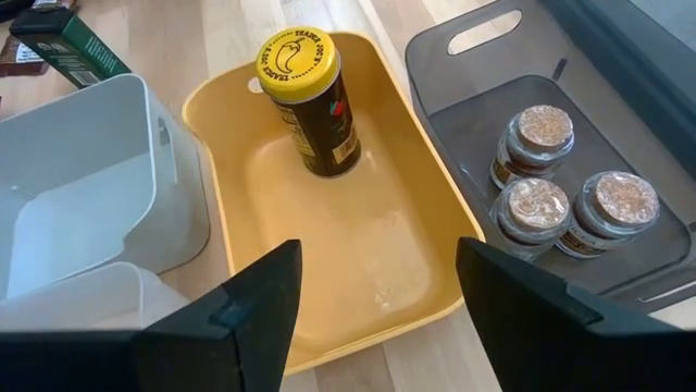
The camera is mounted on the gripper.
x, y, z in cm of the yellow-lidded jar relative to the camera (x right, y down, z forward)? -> (-2.3, -5.6, 20.5)
